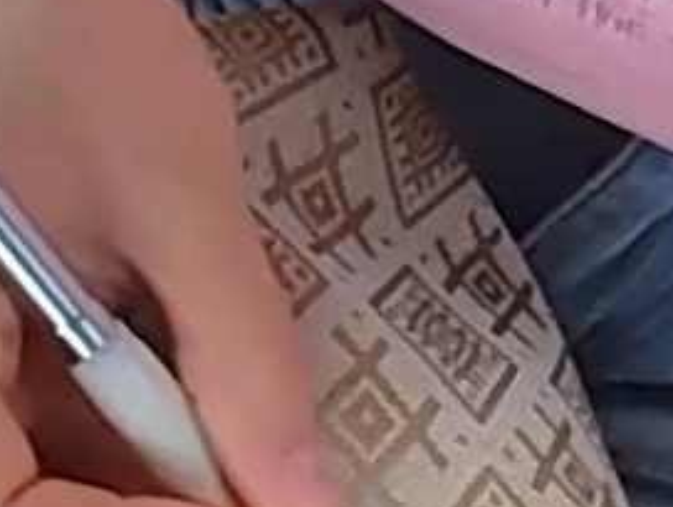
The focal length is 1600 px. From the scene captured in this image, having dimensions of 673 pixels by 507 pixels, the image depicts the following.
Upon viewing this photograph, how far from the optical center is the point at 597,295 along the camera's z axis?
1.247 ft

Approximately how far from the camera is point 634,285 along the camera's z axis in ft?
1.239

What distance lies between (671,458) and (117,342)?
19.4 centimetres

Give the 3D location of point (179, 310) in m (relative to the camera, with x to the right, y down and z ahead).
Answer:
(-0.024, 0.009, 0.241)

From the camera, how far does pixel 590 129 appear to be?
1.211 ft

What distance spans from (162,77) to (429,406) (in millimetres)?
77

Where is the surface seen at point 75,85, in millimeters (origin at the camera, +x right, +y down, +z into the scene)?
(-41, -27, 251)

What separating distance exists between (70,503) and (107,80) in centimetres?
6.9

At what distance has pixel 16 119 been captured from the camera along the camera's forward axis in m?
0.245

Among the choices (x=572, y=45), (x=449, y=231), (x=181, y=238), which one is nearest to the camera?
(x=181, y=238)

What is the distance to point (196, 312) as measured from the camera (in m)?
0.240

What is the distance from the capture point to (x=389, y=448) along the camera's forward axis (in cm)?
28.0

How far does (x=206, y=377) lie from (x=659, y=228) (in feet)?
0.536

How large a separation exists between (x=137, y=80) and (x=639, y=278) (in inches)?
6.34

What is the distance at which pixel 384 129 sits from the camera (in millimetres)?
333

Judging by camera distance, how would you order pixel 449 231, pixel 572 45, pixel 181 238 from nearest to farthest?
pixel 181 238
pixel 572 45
pixel 449 231

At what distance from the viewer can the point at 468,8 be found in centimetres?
28.4

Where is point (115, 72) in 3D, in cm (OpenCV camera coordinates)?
(-3.6, -2.9, 25.6)

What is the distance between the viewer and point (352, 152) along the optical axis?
0.327 metres

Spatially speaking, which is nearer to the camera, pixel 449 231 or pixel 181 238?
pixel 181 238

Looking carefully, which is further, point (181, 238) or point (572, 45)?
point (572, 45)

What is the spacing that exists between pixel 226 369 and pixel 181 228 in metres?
0.024
